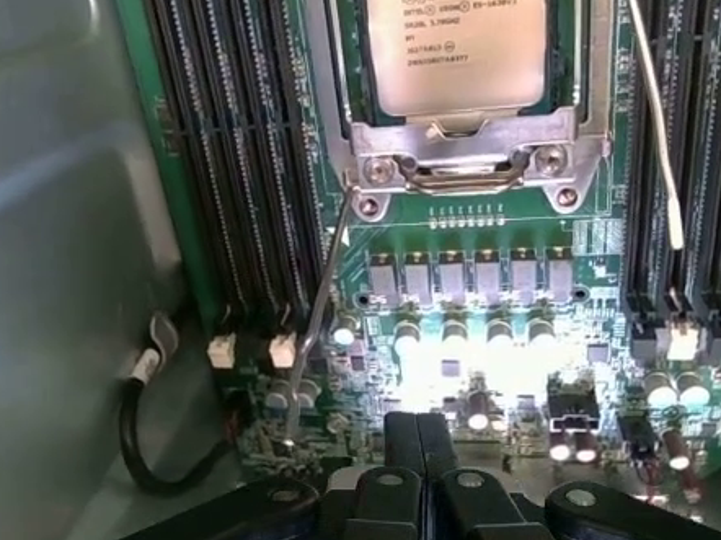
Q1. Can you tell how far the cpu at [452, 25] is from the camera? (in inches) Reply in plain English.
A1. From the viewpoint of this photo, the cpu at [452, 25] is 6.1 in away.

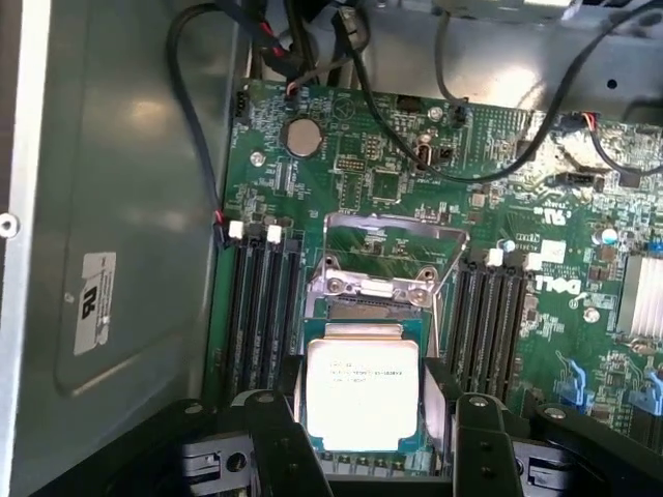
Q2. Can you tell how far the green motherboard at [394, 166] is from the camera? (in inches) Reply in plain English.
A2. From the viewpoint of this photo, the green motherboard at [394, 166] is 8.9 in away.

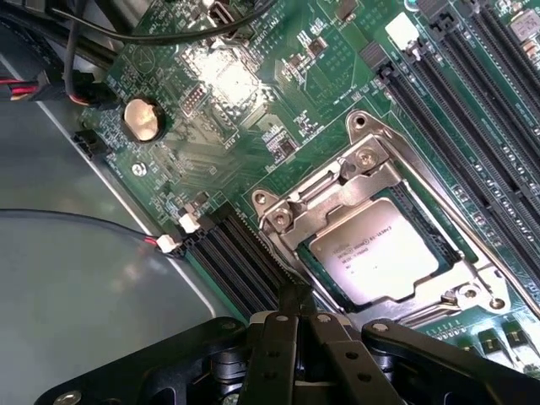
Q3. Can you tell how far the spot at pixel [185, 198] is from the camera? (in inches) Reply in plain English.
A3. From the viewpoint of this photo, the spot at pixel [185, 198] is 6.9 in away.

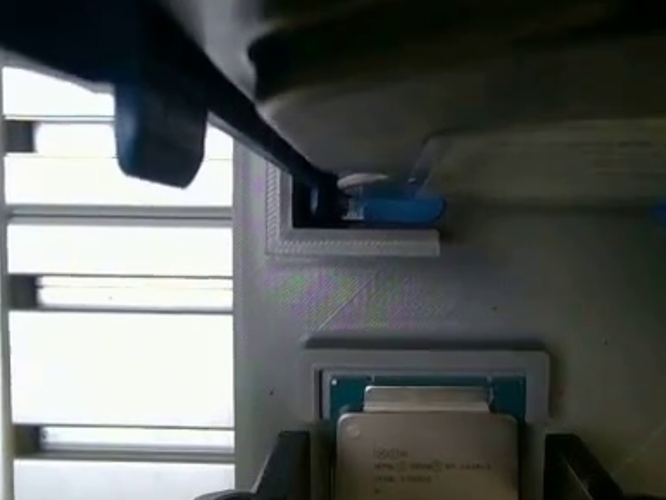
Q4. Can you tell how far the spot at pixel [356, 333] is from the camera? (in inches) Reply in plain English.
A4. From the viewpoint of this photo, the spot at pixel [356, 333] is 6.5 in away.

